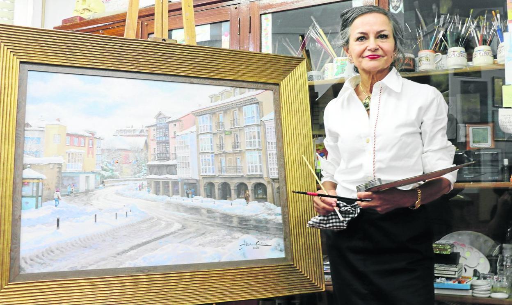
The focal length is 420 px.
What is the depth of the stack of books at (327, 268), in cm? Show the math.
Edge pixels: (326, 258), (328, 281)
Actual span ≈ 9.1 cm
Apparent span = √((328 - 326)² + (281 - 258)²) = 23 px
Distance from the camera = focal length · actual span / apparent span = 420 · 9.1 / 23 = 166.2 cm
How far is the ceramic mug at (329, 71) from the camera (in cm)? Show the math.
Edge pixels: (328, 62), (328, 79)
Actual span ≈ 7.0 cm
Apparent span = 79 - 62 = 17 px
Distance from the camera = focal length · actual span / apparent span = 420 · 7.0 / 17 = 172.9 cm
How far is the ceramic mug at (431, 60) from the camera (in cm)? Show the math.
Edge pixels: (417, 59), (441, 59)
Actual span ≈ 9.5 cm
Apparent span = 441 - 417 = 24 px
Distance from the camera = focal length · actual span / apparent span = 420 · 9.5 / 24 = 166.2 cm
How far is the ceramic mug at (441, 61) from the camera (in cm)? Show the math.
Edge pixels: (439, 53), (439, 69)
Actual span ≈ 6.5 cm
Apparent span = 69 - 53 = 16 px
Distance from the camera = focal length · actual span / apparent span = 420 · 6.5 / 16 = 170.6 cm
